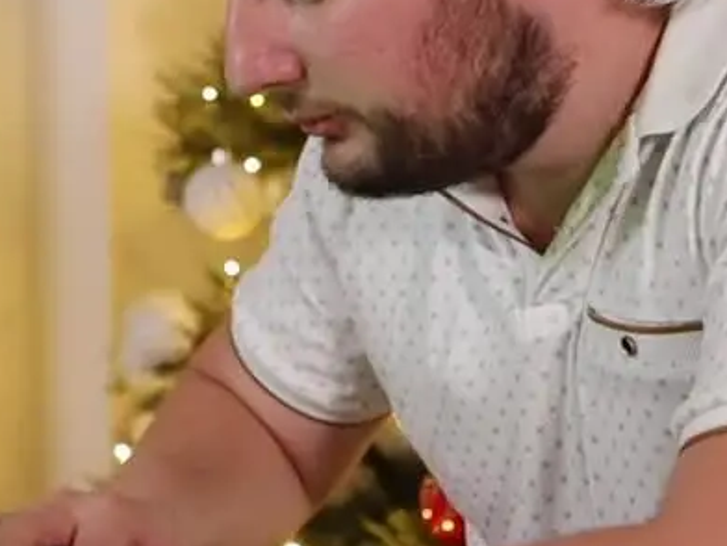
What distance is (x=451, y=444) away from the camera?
1.59m

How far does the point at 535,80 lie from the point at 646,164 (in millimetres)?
80

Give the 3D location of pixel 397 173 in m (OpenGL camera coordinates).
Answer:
(0.02, 0.06, -1.47)

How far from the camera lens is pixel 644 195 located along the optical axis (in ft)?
4.73

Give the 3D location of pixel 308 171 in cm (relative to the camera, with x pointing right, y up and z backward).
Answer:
(-4, 7, -173)

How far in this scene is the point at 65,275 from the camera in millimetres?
3069

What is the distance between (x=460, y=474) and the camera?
1.61m

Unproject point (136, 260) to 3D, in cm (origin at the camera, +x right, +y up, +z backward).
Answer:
(-29, 2, -313)

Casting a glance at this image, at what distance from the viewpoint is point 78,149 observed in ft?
10.00

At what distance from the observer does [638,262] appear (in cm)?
142

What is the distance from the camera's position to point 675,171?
1409 mm

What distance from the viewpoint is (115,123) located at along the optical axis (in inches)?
122

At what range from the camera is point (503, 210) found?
5.10ft

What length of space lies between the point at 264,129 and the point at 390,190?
1.24 meters

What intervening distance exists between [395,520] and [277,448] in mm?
959
